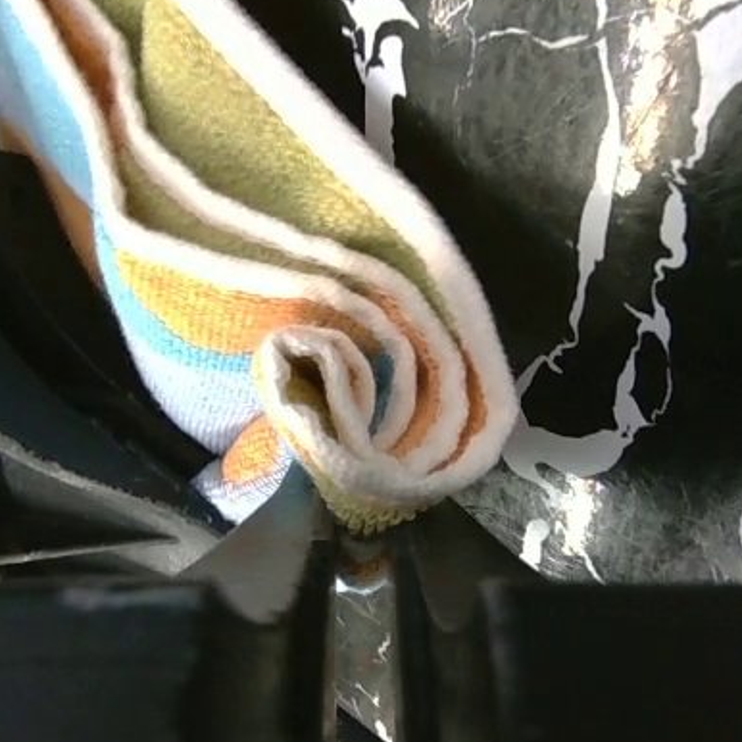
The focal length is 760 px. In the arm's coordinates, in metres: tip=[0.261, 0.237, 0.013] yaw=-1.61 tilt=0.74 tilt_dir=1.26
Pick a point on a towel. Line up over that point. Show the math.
Towel: at (302, 310)
Spot straight below the gripper: (386, 427)
Offset right in the image: about 0.001 m
Offset up in the image: about 0.043 m
Image right, in the arm's axes = (cos(yaw), sin(yaw)) = (cos(-1.61), sin(-1.61)) = (-0.039, -0.999)
Image up, in the arm's axes = (-sin(yaw), cos(yaw)) = (0.999, -0.039)
Move = offset right * image right + offset up * image up = 0.001 * (-0.039, -0.999) + 0.043 * (0.999, -0.039) = (0.043, -0.003) m
Goal = tip + move = (0.261, 0.237) + (0.043, -0.003) = (0.304, 0.234) m
Length of the move = sqrt(0.043^2 + (-0.003)^2) = 0.043 m
Lined up already (within 0.02 m)? 0.043 >= 0.02, so no
